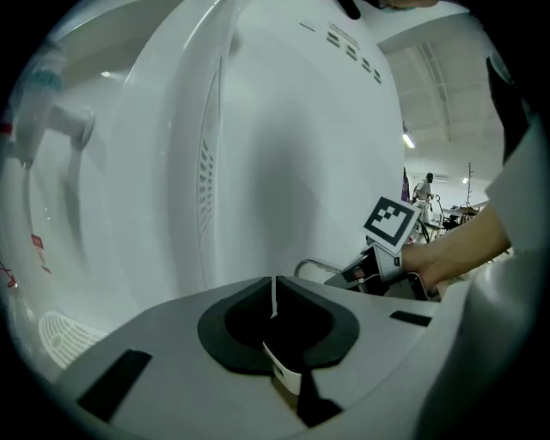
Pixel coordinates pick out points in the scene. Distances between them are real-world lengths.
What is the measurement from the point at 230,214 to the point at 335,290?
28.8 centimetres

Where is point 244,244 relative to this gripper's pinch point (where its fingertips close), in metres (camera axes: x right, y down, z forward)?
(-0.089, 0.020, 0.237)

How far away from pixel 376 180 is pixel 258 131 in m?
0.593

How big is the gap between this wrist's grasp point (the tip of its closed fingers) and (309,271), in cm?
39.3

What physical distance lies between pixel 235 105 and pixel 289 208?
313 mm

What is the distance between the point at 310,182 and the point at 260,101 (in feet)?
0.884

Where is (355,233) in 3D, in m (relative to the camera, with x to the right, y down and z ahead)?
(0.367, 0.071, 0.527)

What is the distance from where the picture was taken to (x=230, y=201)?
1.014ft

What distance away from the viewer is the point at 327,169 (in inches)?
15.56

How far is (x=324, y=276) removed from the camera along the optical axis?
48.9cm

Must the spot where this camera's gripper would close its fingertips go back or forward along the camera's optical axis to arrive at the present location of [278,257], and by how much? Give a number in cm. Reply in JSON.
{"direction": "forward", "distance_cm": 28.6}

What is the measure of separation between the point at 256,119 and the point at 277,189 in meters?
0.194

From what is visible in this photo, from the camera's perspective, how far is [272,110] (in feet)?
0.953

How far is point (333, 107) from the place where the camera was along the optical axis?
1.164 ft

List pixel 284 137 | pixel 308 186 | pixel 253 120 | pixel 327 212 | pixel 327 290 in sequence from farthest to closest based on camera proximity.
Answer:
pixel 327 212 → pixel 308 186 → pixel 284 137 → pixel 253 120 → pixel 327 290

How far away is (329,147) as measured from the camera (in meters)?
0.381

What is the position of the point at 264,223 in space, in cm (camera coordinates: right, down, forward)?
(-2.7, 1.5, 35.4)

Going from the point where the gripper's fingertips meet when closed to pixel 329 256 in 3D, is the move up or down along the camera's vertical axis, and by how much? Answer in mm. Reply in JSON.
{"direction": "down", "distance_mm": 105}

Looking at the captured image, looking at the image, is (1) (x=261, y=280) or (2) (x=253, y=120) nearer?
(1) (x=261, y=280)

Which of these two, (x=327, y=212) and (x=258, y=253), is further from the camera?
(x=327, y=212)

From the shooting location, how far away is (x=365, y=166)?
470mm

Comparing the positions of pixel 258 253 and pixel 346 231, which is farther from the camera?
pixel 346 231

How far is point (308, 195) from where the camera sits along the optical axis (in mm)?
387

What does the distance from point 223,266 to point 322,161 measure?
43.8 centimetres

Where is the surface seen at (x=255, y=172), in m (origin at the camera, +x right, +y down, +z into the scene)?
(-0.046, -0.115, 0.315)

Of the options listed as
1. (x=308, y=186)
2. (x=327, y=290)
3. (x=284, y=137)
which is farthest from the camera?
(x=308, y=186)

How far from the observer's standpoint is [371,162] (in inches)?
19.09
